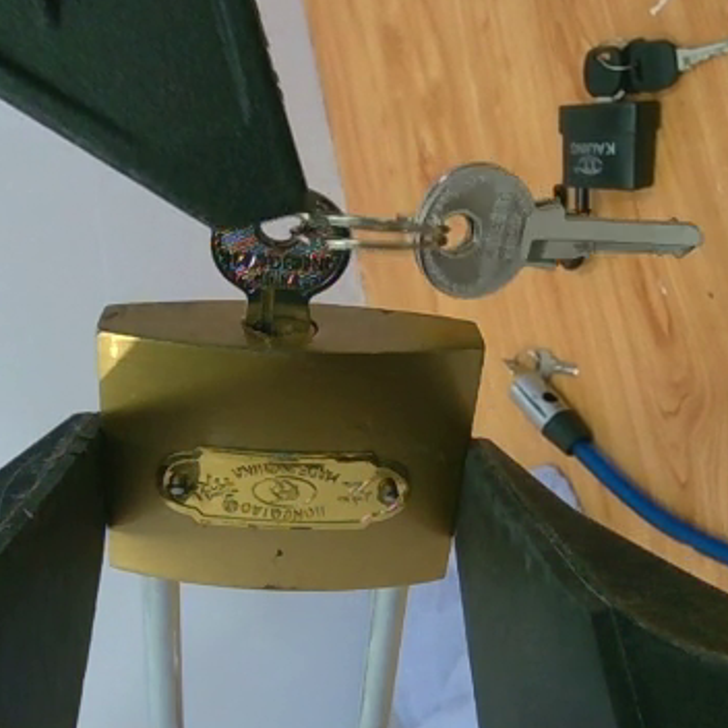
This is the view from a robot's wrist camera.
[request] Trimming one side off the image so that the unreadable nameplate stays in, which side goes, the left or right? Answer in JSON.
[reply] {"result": "right"}
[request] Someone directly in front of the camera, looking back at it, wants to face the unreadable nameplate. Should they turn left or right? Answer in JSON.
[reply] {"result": "right"}
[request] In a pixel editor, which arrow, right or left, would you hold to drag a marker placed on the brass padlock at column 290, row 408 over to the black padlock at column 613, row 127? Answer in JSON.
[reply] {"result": "right"}
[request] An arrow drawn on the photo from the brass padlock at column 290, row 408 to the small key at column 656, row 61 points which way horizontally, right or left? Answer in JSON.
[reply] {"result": "right"}
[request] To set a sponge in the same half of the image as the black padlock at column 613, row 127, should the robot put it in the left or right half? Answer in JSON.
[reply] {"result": "right"}
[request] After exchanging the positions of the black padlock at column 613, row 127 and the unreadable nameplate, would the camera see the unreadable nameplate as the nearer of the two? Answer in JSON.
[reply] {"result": "no"}
